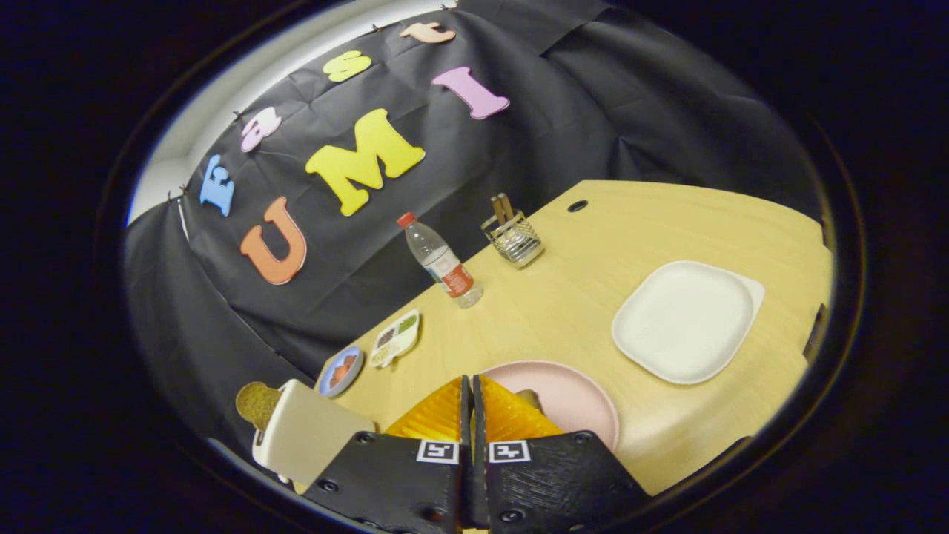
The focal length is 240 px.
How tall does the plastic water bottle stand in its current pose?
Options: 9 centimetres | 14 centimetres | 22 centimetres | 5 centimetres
22 centimetres
